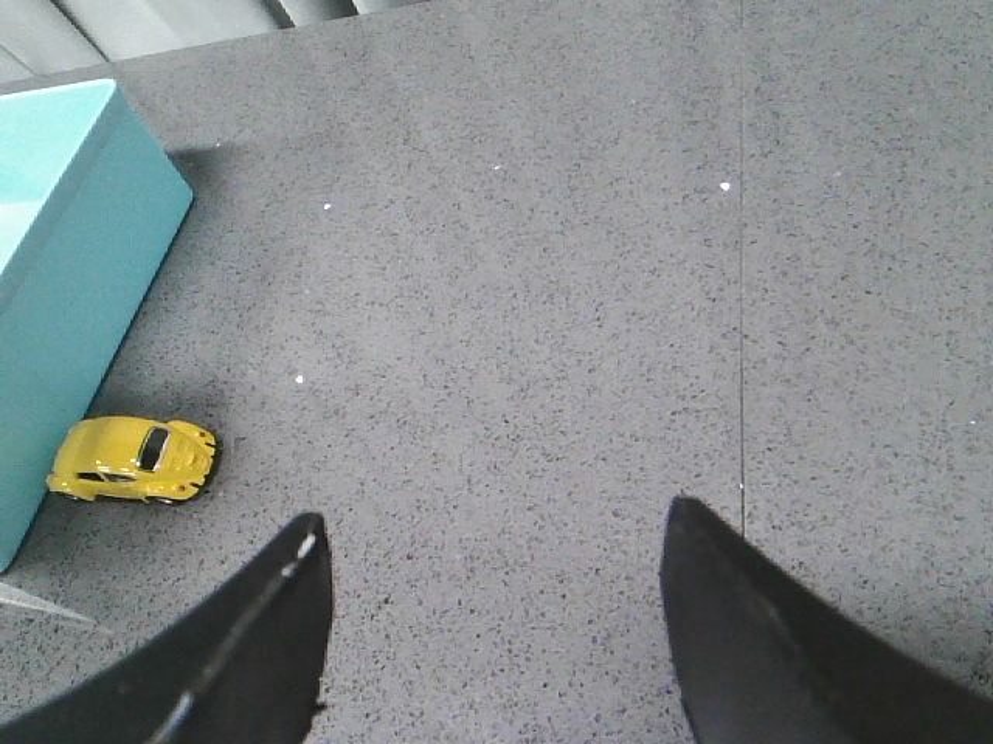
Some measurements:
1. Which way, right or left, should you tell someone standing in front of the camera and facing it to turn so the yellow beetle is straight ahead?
right
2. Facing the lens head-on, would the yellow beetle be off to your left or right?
right
